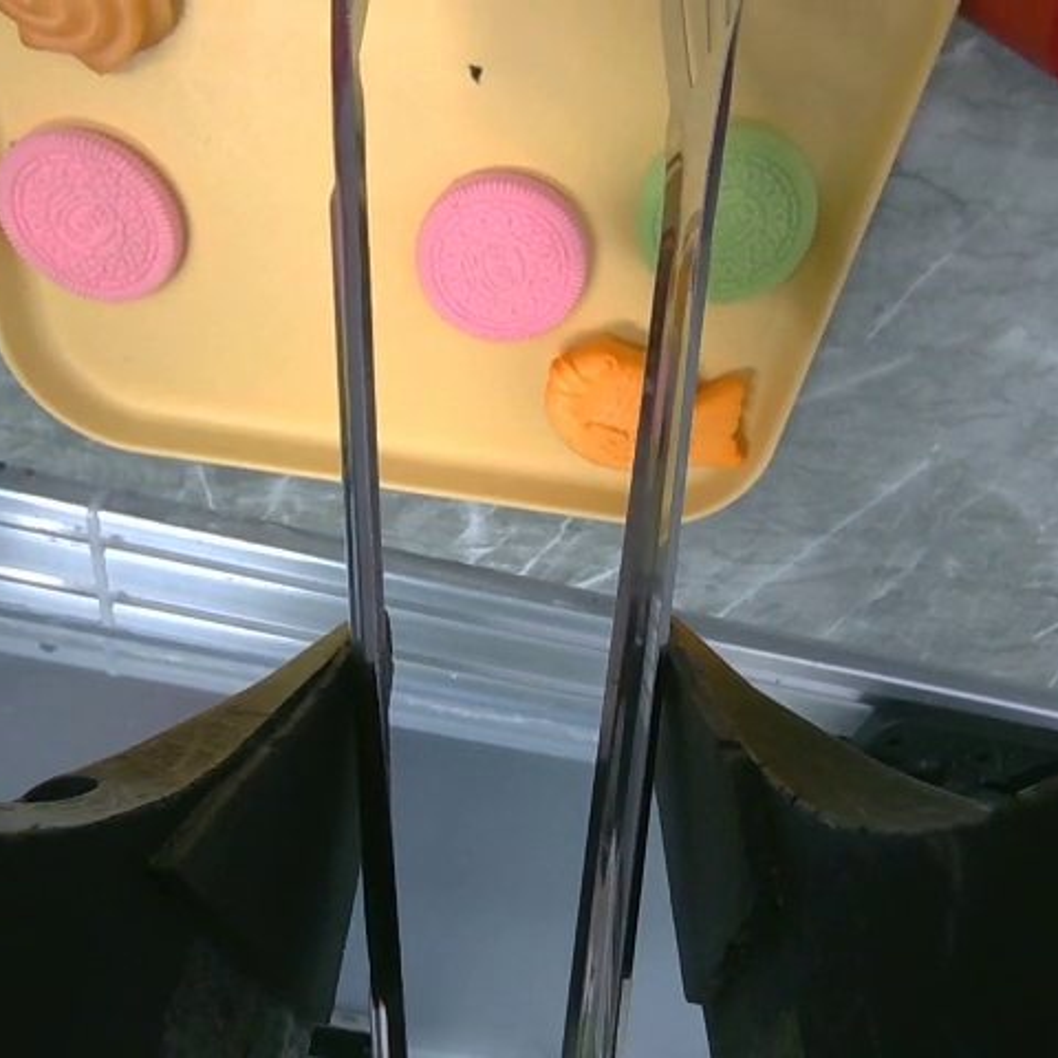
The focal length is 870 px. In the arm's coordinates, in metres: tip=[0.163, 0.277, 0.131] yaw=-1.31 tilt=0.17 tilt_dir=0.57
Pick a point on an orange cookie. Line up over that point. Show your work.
Orange cookie: at (95, 31)
Where the gripper would land: (552, 324)
Offset right in the image: about -0.099 m
Offset up in the image: about 0.071 m
Image right, in the arm's axes = (cos(yaw), sin(yaw)) = (cos(-1.31), sin(-1.31)) = (0.258, -0.966)
Image up, in the arm's axes = (-sin(yaw), cos(yaw)) = (0.966, 0.258)
Move = offset right * image right + offset up * image up = -0.099 * (0.258, -0.966) + 0.071 * (0.966, 0.258) = (0.043, 0.114) m
Target = tip + move = (0.163, 0.277) + (0.043, 0.114) = (0.206, 0.391) m
Distance to move = sqrt(0.043^2 + 0.114^2) = 0.122 m
Lined up before the move (within 0.02 m)? 0.122 >= 0.02, so no
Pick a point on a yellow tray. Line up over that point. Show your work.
Yellow tray: at (212, 369)
Where the gripper would land: (552, 324)
Offset right in the image: about -0.100 m
Offset up in the image: about -0.019 m
Image right, in the arm's axes = (cos(yaw), sin(yaw)) = (cos(-1.31), sin(-1.31)) = (0.258, -0.966)
Image up, in the arm's axes = (-sin(yaw), cos(yaw)) = (0.966, 0.258)
Move = offset right * image right + offset up * image up = -0.100 * (0.258, -0.966) + (-0.019) * (0.966, 0.258) = (-0.044, 0.092) m
Target = tip + move = (0.163, 0.277) + (-0.044, 0.092) = (0.119, 0.369) m
Distance to move = sqrt((-0.044)^2 + 0.092^2) = 0.102 m
Lined up before the move (within 0.02 m)? 0.102 >= 0.02, so no
